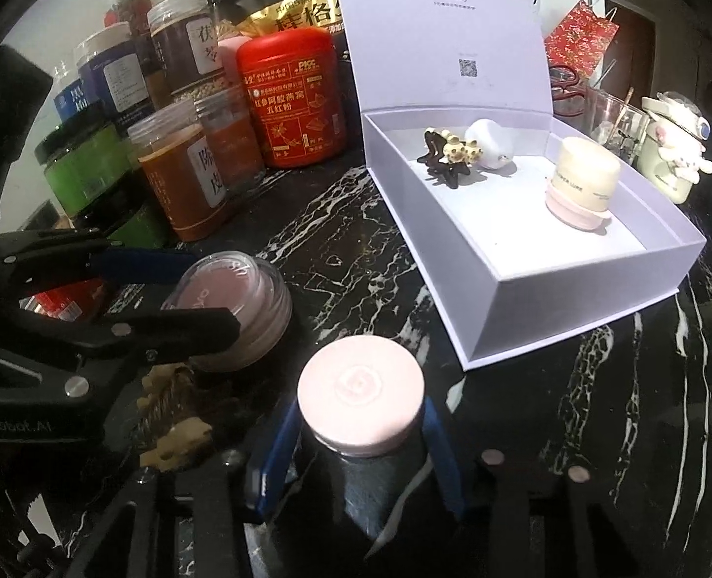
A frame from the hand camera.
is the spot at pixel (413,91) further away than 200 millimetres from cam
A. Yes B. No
A
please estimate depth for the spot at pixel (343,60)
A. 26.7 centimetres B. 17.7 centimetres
A
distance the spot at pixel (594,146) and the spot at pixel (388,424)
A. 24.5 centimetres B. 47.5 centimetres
A
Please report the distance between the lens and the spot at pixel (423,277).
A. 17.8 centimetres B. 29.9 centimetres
A
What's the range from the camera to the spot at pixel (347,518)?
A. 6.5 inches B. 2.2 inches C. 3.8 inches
C
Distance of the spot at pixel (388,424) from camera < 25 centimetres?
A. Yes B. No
A
